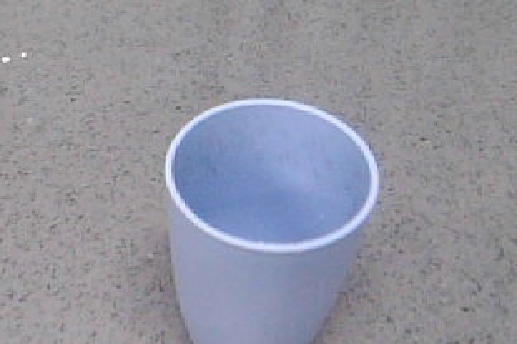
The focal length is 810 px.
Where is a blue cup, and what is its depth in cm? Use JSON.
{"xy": [270, 178], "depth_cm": 35.0}
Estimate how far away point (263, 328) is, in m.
0.32
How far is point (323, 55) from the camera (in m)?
0.52
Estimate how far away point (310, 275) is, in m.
0.29
